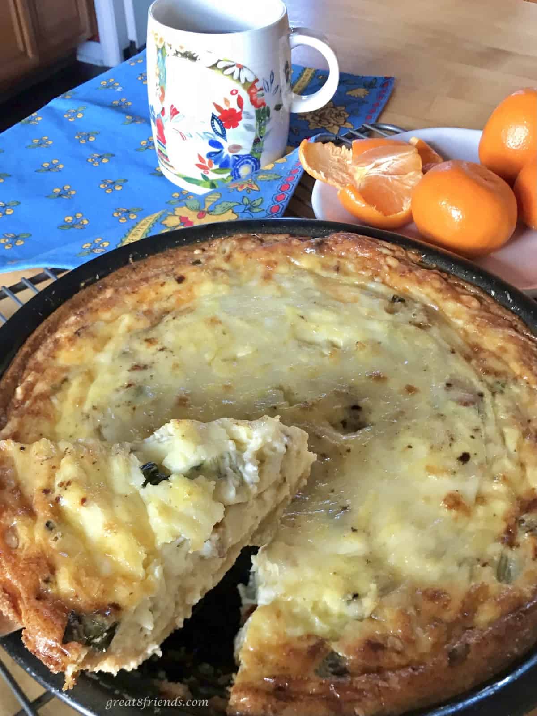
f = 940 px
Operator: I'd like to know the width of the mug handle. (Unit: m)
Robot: approx. 0.036 m
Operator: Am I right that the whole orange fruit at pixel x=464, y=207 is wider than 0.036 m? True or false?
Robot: true
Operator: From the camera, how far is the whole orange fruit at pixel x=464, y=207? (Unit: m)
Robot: approx. 0.534 m
